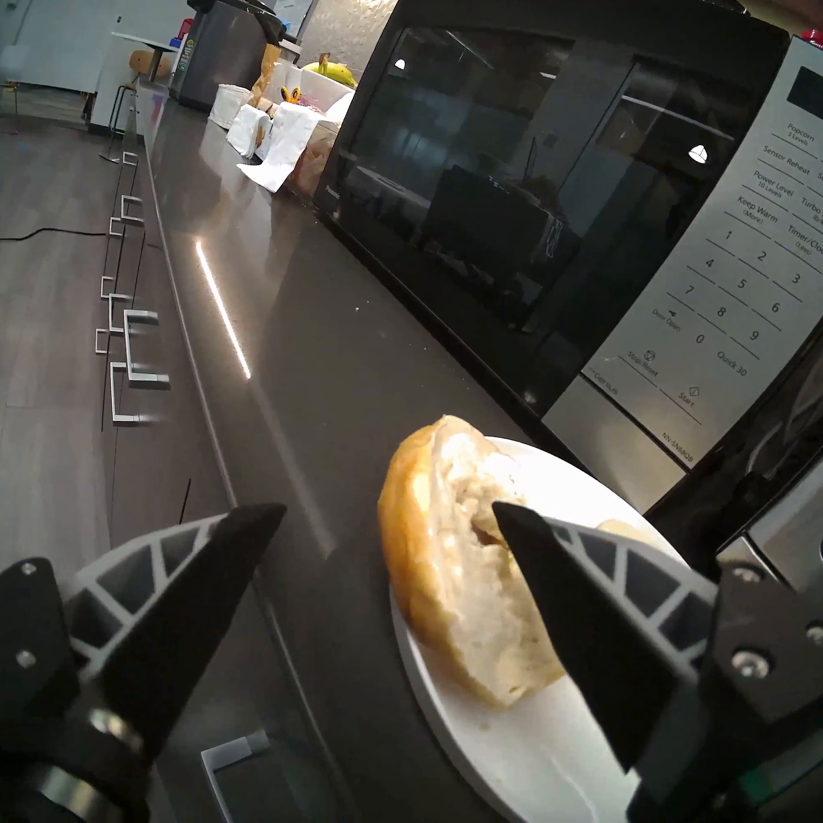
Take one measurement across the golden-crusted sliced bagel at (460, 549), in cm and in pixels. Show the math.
Actual size ≈ 8.6 cm
Endpoints: (435, 423), (492, 704)
Apparent size = √((492 − 435)² + (704 − 423)²) = 287 px
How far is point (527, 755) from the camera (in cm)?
9.4
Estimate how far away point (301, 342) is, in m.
0.241
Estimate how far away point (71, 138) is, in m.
3.116
